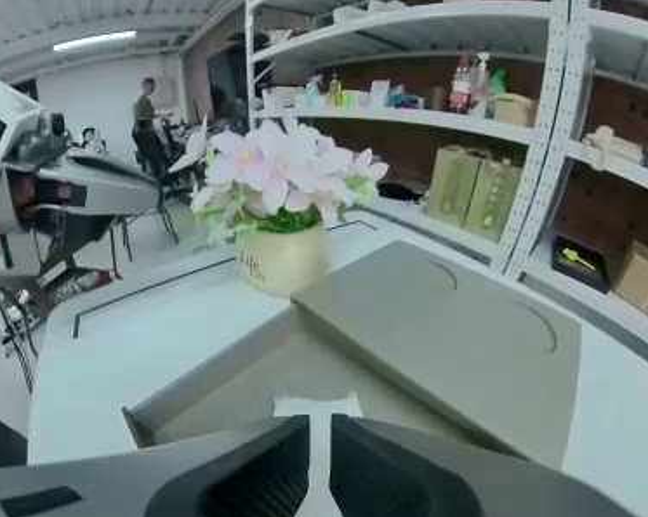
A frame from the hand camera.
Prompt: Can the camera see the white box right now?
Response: Yes.

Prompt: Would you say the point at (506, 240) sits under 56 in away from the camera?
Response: Yes.

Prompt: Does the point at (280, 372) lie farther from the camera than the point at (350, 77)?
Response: No.

